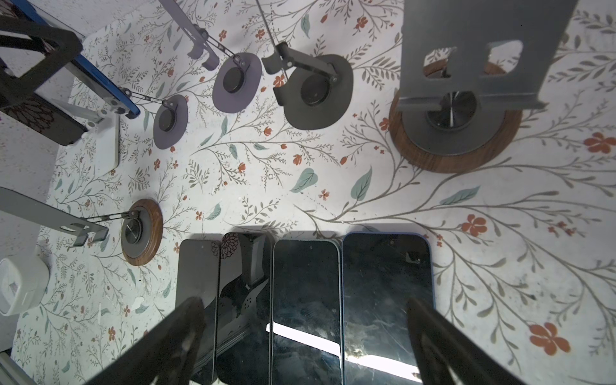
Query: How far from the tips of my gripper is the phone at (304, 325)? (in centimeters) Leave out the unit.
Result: 12.8
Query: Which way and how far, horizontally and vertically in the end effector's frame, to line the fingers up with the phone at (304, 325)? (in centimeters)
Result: left: 0.1, then down: 11.0
